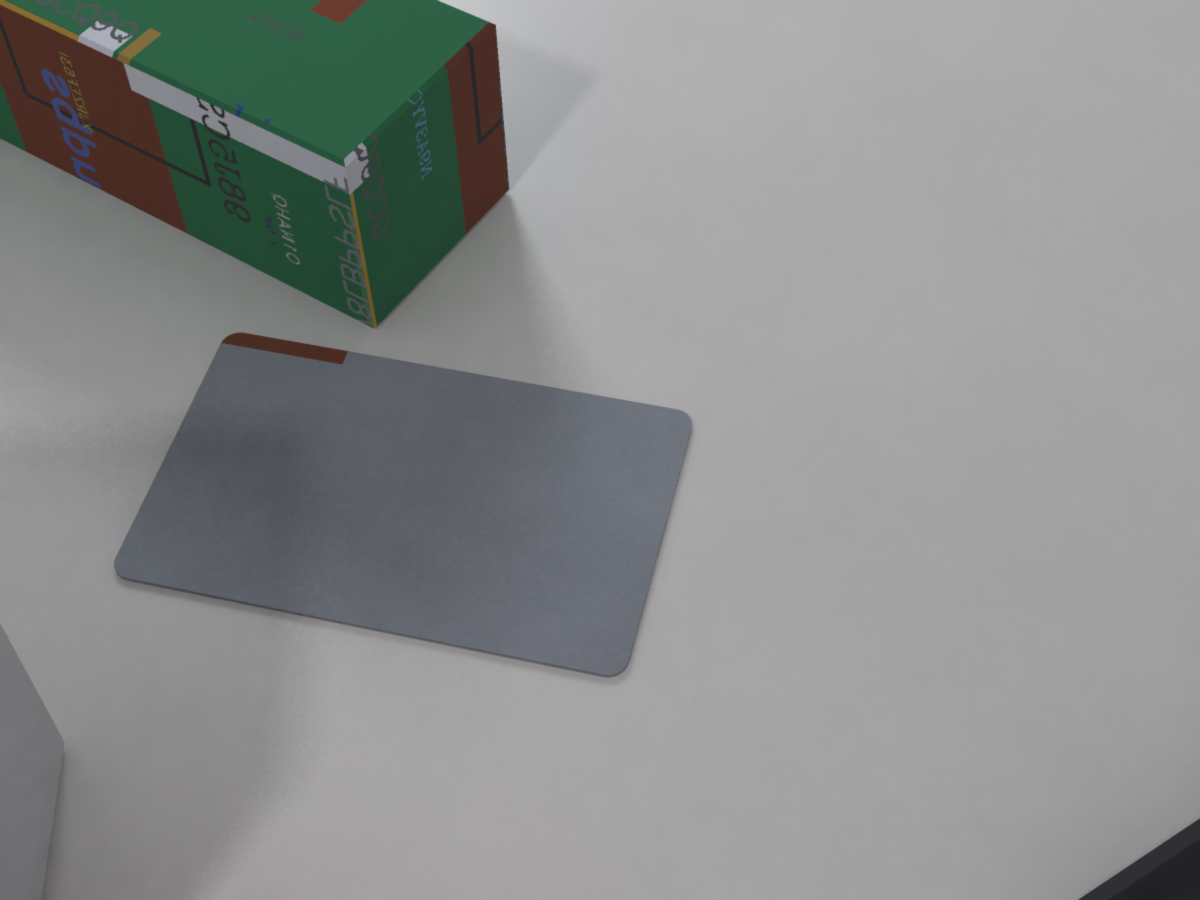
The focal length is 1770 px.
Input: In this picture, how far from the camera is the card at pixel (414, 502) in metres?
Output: 0.295
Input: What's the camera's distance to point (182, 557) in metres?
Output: 0.289
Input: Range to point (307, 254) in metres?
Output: 0.314
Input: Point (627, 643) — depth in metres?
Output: 0.278
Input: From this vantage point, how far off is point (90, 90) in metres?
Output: 0.317
